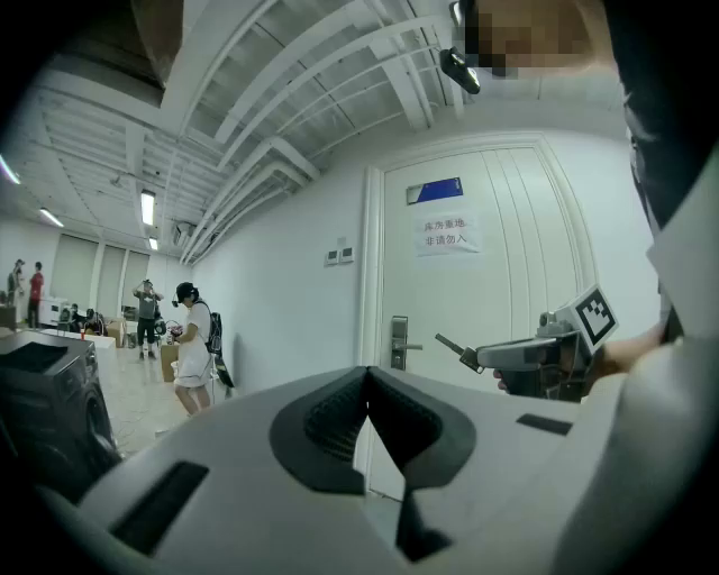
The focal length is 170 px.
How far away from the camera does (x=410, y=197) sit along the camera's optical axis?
2.736 feet

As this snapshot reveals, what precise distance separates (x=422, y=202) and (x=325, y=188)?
0.799 meters

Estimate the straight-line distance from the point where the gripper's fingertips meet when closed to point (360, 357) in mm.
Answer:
778

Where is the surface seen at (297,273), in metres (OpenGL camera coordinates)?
(-0.478, 0.091, -1.195)

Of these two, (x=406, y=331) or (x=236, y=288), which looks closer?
(x=406, y=331)

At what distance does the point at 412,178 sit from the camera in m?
0.841

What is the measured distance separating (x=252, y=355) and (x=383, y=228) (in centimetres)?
161.6

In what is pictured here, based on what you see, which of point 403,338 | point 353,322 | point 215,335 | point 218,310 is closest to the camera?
point 403,338

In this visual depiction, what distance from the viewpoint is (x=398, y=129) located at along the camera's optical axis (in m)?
0.942

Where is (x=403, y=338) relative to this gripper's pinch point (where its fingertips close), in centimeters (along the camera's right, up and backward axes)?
(18.2, -19.0, -63.6)

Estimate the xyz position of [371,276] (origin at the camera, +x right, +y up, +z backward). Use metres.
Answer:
(0.046, 0.046, -0.867)

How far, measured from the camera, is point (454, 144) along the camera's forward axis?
0.716m

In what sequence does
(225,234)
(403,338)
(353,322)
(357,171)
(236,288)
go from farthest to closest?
(225,234) → (236,288) → (357,171) → (353,322) → (403,338)

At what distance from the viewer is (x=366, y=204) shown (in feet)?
3.080

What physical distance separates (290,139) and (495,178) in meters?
1.525

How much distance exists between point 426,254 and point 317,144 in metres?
1.349

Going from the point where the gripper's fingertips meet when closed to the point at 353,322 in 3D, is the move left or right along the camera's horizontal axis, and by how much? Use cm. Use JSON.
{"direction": "left", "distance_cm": 5.7}

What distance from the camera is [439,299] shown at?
704 millimetres

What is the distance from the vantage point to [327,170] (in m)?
1.233

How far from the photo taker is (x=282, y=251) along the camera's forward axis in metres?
1.342

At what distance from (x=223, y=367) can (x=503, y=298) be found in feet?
7.813

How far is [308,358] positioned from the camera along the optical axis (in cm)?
102.4

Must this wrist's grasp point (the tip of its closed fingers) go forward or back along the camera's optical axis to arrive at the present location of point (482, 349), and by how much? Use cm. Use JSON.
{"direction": "forward", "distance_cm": 8.0}

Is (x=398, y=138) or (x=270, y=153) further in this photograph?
(x=270, y=153)

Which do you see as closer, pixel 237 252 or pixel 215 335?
pixel 215 335

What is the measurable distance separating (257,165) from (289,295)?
1.144 metres

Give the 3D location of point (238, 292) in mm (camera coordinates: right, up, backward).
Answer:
(-1423, -78, -1700)
